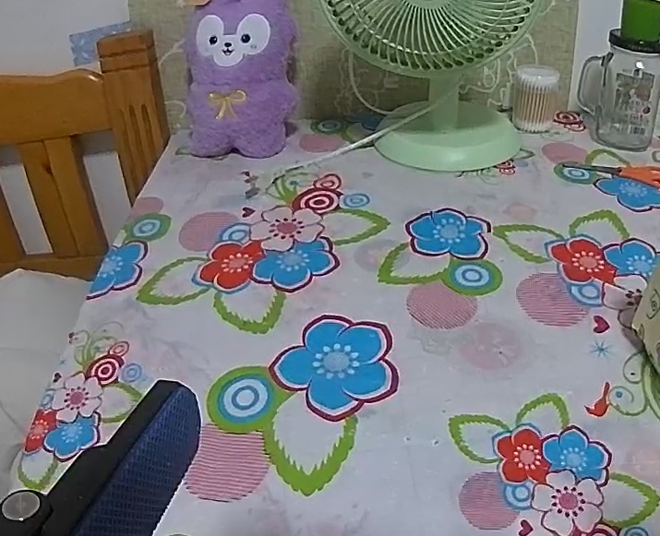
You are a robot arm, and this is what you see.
<question>Is pixel (452, 500) further back in the scene than pixel (56, 202)? True or false?</question>
<answer>false</answer>
<question>Tell me the distance between pixel (404, 410) and pixel (313, 59). Report lengths in cm.</question>
<answer>50.2</answer>
<question>Estimate the camera's range to pixel (404, 410). Report lengths in cm.</question>
<answer>34.4</answer>
<question>the depth at pixel (448, 237) (cm)?</question>
<answer>49.3</answer>
<question>For this image, is pixel (150, 146) less than 34 centimeters away from the camera? True or false?</question>
<answer>false</answer>
